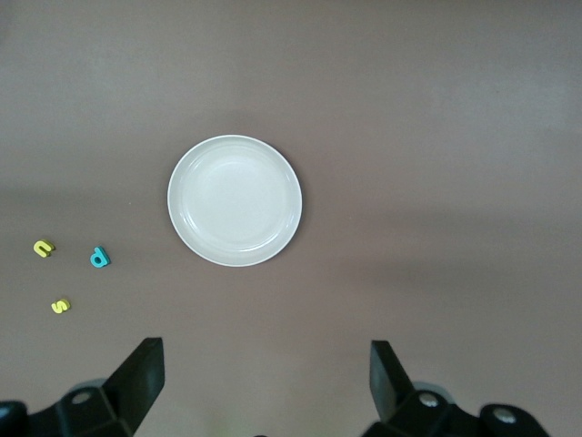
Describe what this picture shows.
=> A white plate and three small letter-shaped pieces, two yellow and one blue, lie on a plain greyish-brown surface, with two black gripper fingers at the bottom edge.
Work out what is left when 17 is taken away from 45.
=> Taking 17 away from 45 leaves 28.
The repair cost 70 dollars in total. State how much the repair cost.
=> The repair cost 70 dollars.
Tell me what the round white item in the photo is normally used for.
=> Serving food
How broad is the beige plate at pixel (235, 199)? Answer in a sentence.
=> Measured across, the beige plate at pixel (235, 199) comes to 201 mm.
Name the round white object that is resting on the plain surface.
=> A plate
